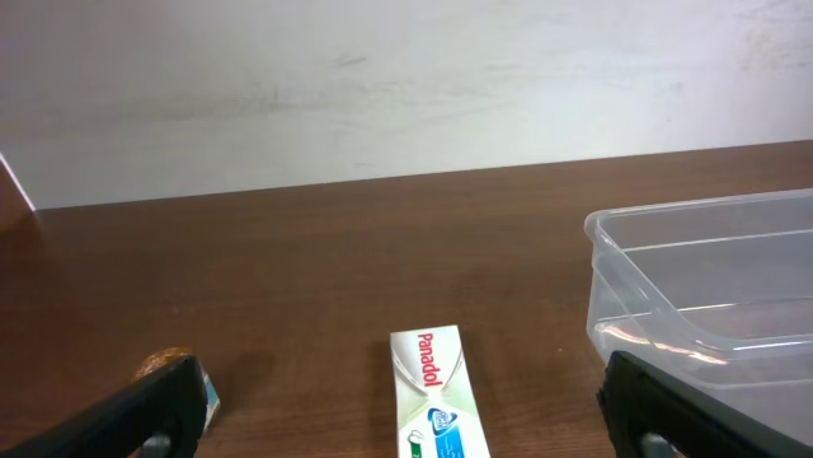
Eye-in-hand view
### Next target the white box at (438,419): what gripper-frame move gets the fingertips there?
1.9 centimetres to the right; 13.0 centimetres down; 9.5 centimetres forward

